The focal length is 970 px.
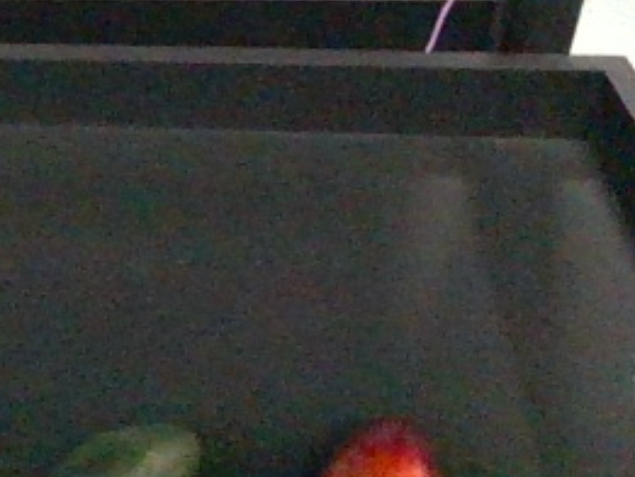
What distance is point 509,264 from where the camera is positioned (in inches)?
29.42

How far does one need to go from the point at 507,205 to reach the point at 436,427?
9.88 inches

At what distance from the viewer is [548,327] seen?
27.47 inches

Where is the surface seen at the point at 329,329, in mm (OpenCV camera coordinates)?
(6, 60, 671)

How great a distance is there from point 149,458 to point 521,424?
0.758ft

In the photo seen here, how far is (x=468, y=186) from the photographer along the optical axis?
32.11 inches

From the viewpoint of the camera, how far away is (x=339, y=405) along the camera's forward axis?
612 millimetres

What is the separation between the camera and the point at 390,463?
531 millimetres

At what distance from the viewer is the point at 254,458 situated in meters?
0.571

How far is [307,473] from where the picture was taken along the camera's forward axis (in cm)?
56.7

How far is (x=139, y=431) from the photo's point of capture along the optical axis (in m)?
0.534

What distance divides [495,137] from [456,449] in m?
0.352

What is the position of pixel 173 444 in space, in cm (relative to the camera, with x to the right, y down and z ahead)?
(-7.8, 11.0, 53.0)

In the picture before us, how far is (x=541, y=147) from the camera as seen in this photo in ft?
2.832

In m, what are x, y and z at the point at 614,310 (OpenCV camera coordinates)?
(0.201, 0.047, 0.718)
